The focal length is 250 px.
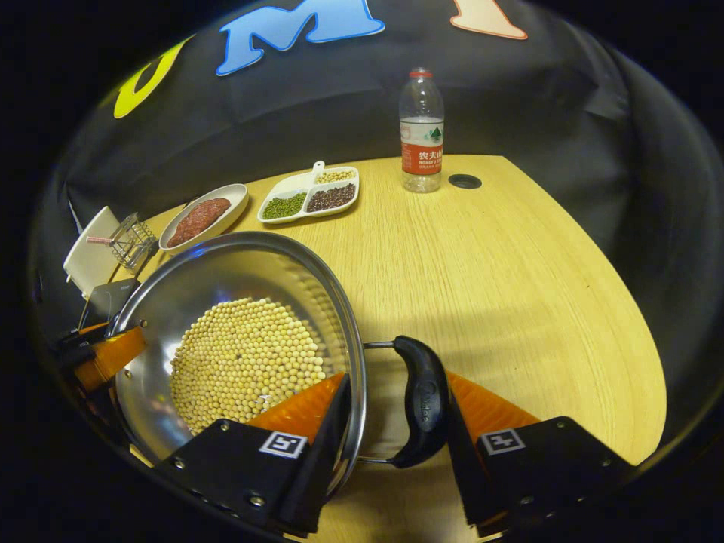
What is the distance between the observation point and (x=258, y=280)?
8.73 inches

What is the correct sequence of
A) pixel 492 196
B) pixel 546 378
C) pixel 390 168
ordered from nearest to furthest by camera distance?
1. pixel 546 378
2. pixel 492 196
3. pixel 390 168

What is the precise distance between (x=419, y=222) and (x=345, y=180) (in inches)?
6.44

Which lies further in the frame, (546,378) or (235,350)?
(235,350)

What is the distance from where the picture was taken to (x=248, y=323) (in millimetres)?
215

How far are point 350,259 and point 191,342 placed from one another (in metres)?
0.211

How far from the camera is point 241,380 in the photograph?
0.173m

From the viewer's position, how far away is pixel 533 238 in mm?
242

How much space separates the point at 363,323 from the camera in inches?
8.20

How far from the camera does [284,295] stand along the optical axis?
21.2 cm

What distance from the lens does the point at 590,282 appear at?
181mm

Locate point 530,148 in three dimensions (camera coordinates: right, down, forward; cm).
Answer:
(36.1, -31.7, 37.3)

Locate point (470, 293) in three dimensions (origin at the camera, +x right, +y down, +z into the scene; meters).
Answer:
(0.101, 0.023, 0.208)

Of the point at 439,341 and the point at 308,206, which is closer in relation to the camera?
the point at 439,341

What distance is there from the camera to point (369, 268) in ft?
0.829

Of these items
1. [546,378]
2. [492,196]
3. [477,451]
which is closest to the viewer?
[477,451]

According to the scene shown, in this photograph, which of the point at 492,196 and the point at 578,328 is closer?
the point at 578,328

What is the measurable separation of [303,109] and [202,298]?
41.9 centimetres

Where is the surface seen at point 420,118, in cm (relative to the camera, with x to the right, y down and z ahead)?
(6.9, -22.8, 25.1)

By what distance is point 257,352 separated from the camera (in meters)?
0.193

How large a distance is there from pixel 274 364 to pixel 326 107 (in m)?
0.485

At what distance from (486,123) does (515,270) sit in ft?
1.266

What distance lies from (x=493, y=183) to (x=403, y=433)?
41.7 centimetres
